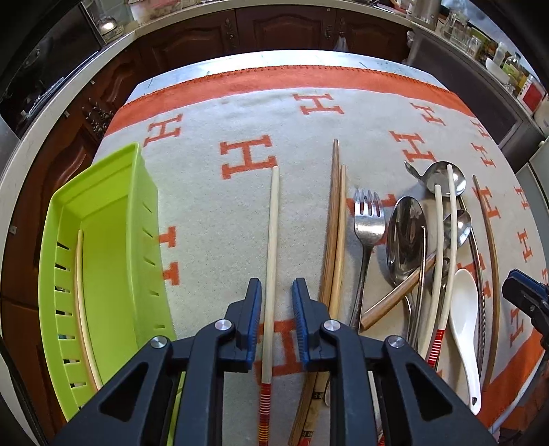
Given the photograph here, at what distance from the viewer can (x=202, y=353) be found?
2.43 inches

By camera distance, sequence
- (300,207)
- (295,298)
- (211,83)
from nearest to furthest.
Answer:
(295,298) → (300,207) → (211,83)

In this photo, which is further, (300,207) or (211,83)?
(211,83)

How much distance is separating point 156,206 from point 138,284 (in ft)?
0.264

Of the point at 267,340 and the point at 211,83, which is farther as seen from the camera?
the point at 211,83

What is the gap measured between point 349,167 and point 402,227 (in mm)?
71

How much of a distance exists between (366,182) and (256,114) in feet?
0.417

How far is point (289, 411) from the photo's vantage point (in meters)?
0.096

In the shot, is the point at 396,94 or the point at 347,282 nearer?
the point at 347,282

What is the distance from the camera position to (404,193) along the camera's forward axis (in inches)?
5.99

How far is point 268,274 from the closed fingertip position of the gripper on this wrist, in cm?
0.9

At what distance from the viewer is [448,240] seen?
0.128 metres

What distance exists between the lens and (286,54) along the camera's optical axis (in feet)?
0.884

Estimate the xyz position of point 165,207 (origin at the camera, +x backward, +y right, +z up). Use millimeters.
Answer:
(-153, -87, 20)

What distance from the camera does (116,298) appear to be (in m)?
0.123

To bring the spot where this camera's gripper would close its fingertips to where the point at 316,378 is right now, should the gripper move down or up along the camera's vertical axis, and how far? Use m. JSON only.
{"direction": "down", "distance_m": 0.051}

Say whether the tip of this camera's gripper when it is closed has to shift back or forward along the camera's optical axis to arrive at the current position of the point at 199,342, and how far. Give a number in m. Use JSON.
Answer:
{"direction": "back", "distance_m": 0.063}

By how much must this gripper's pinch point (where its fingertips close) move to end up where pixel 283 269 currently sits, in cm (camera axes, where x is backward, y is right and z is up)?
(-0.2, 0.7, 1.2)

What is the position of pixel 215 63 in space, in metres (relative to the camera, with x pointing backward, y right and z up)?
(-0.263, -0.098, 0.286)

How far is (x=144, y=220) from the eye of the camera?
4.78 inches

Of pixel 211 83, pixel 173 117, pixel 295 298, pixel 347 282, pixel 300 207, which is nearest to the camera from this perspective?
pixel 295 298

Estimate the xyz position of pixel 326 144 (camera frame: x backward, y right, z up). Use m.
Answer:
(-0.172, 0.048, 0.078)

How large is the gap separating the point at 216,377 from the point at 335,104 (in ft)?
0.836

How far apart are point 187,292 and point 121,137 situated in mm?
220

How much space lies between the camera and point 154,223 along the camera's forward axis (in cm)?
13.9

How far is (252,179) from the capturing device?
15.9cm

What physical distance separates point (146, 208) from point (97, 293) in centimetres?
8.7
